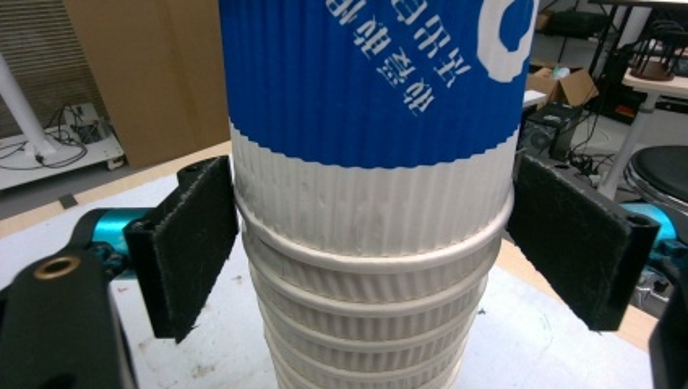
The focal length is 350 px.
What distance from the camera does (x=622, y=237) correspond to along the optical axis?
67 millimetres

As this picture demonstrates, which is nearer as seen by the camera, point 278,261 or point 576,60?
point 278,261

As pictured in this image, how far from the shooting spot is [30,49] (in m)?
1.839

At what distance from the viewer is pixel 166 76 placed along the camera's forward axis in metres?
1.759

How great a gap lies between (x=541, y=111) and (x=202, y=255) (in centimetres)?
191.8

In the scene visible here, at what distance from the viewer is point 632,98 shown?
2408mm

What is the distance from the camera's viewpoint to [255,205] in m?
0.075

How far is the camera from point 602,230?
0.072 metres

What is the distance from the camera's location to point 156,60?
1.702 metres

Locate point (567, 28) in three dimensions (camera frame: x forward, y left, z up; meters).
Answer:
(2.560, -1.644, 1.225)

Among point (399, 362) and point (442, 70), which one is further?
point (399, 362)

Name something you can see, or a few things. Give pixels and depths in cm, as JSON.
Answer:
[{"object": "uppermost white cup", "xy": [374, 219], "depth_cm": 6.3}]

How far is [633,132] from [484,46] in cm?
178.9

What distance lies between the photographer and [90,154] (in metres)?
1.845

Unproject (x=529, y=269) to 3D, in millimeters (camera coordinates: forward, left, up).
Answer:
(438, -234, -94)

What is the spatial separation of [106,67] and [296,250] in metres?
1.961

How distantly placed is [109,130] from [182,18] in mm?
858

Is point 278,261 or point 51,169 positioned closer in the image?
point 278,261
